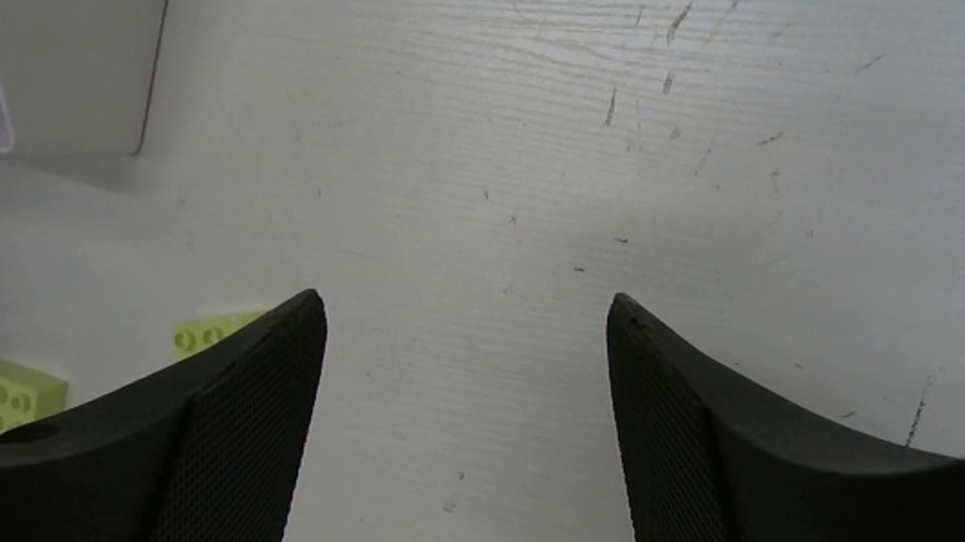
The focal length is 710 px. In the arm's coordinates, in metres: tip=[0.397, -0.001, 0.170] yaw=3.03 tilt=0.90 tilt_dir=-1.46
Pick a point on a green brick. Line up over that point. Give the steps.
Green brick: pixel (197, 329)
Where the gripper would land: (579, 263)
Gap right in the image ≈ -0.179 m
Gap up in the image ≈ -0.035 m
Image right, in the arm's axes = (cos(yaw), sin(yaw)) = (cos(3.03), sin(3.03)) = (-0.994, 0.111)
Image up, in the arm's axes = (-sin(yaw), cos(yaw)) = (-0.111, -0.994)
Move = gap right · image right + gap up · image up = -0.179 · (-0.994, 0.111) + (-0.035) · (-0.111, -0.994) = (0.182, 0.015) m
Target = tip + move = (0.397, -0.001) + (0.182, 0.015) = (0.579, 0.014) m
Length of the move = √(0.182² + 0.015²) = 0.183 m
Lined up to begin with (within 0.02 m)? 0.183 ≥ 0.02, so no
